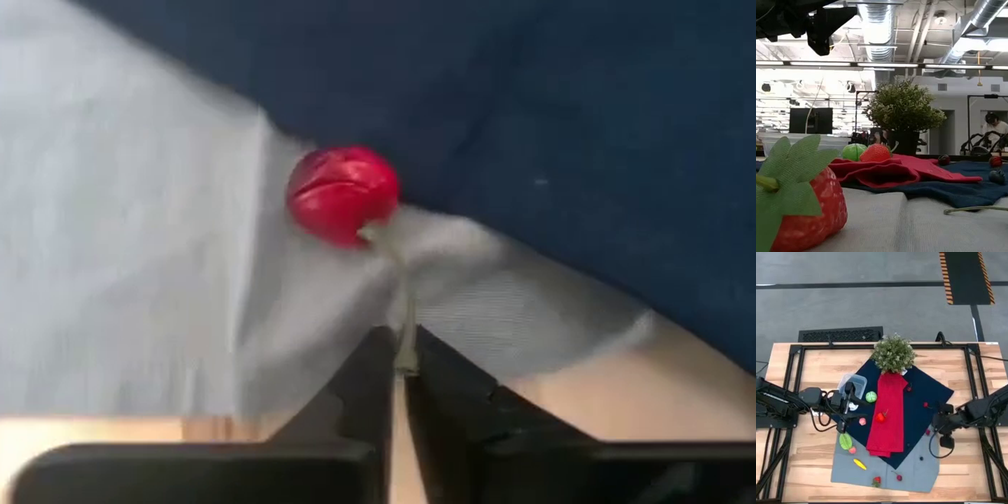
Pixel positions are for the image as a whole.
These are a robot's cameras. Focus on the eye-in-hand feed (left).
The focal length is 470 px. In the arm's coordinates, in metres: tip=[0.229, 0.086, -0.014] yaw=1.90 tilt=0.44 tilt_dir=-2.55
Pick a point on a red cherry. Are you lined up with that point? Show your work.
Red cherry: pixel (343, 193)
Where the gripper would land: (398, 343)
Offset right in the picture ≈ -0.011 m
Offset up in the picture ≈ 0.031 m
Picture right, in the arm's axes = (cos(yaw), sin(yaw)) = (cos(1.90), sin(1.90)) = (-0.323, 0.946)
Picture up, in the arm's axes = (-sin(yaw), cos(yaw)) = (-0.946, -0.323)
Move = offset right × picture right + offset up × picture up = -0.011 × (-0.323, 0.946) + 0.031 × (-0.946, -0.323) = (-0.026, -0.020) m
New position = tip + move = (0.229, 0.086) + (-0.026, -0.020) = (0.203, 0.066) m
Distance to move = √((-0.026)² + (-0.020)²) = 0.033 m
Lined up (within 0.02 m)? 0.033 ≥ 0.02, so no
